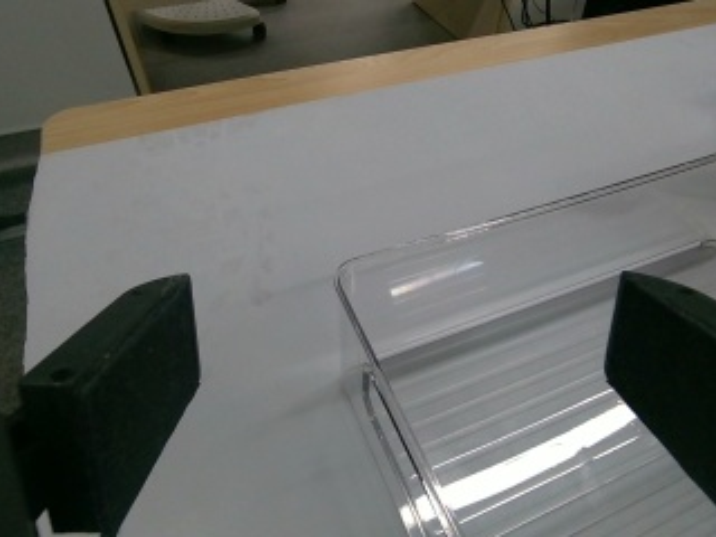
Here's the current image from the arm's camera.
camera depth of the spot at [99, 361] = 65 millimeters
the spot at [372, 267] z-depth = 192 millimeters
lens-to-spot at [291, 130] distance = 375 millimeters
depth order the spot at [283, 135] vs the spot at [712, 437] - farther = the spot at [283, 135]
the spot at [564, 34] depth from viewpoint = 541 millimeters
the spot at [500, 307] distance to camera = 265 millimeters
real distance the spot at [712, 437] to the spot at [372, 267] = 130 millimeters
